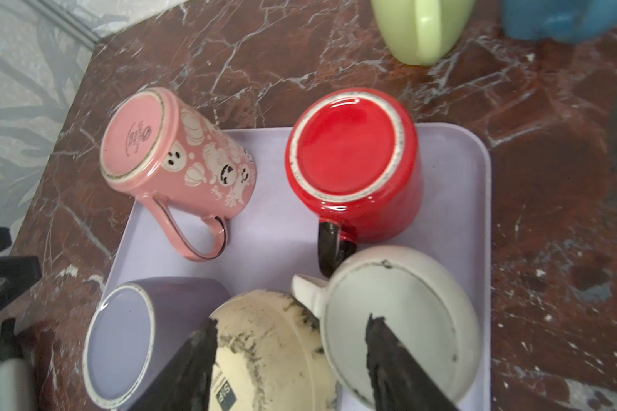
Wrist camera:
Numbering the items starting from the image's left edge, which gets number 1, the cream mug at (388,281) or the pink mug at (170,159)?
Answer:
the pink mug
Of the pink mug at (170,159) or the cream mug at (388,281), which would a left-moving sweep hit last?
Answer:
the pink mug
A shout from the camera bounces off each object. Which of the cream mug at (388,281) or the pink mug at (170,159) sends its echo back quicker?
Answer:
the cream mug
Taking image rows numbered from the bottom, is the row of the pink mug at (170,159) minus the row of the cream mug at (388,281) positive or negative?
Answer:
positive
